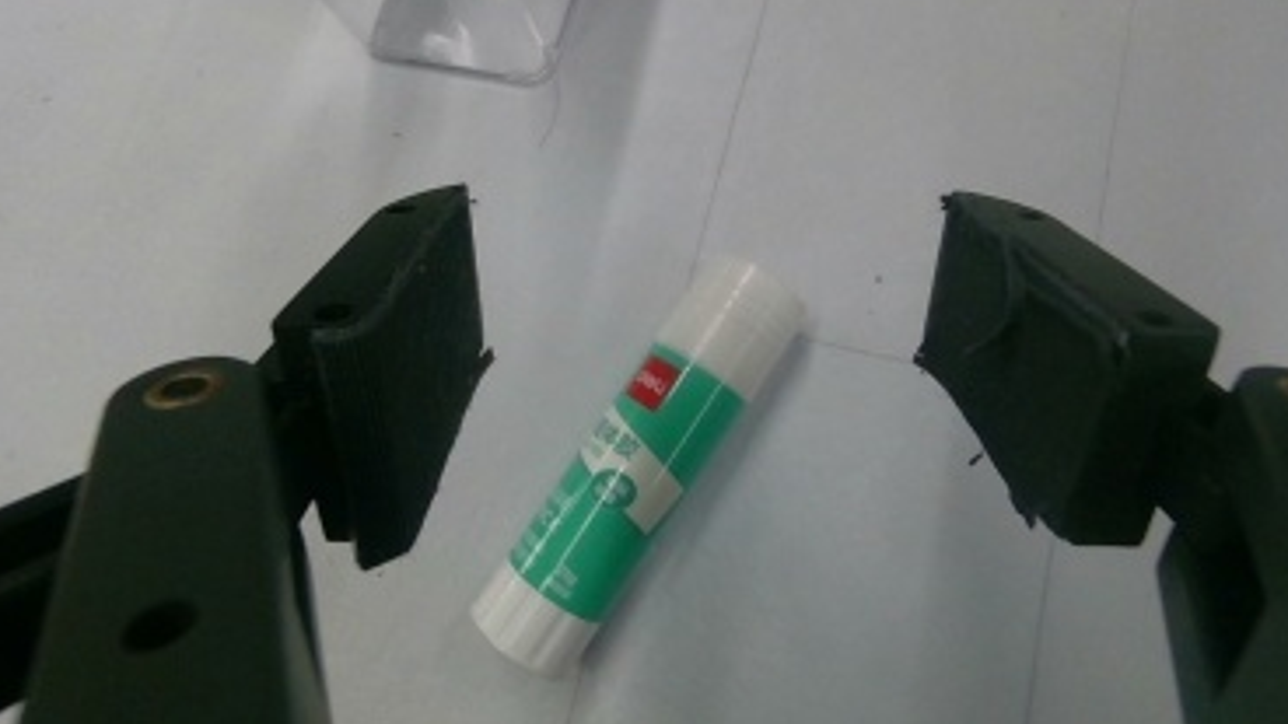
The glue stick is approximately 2.3 cm in width.
